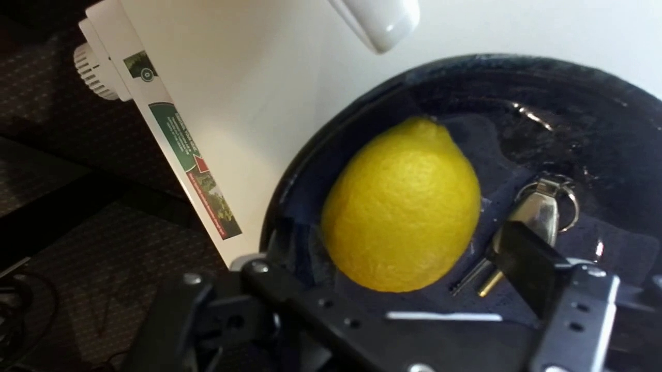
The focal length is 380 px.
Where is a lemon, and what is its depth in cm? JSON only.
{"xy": [401, 212], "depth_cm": 13.3}
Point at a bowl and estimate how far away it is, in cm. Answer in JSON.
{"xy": [594, 129], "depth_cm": 15.3}
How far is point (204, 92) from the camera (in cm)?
19.0
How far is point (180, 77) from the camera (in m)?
0.19
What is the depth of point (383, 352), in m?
0.07
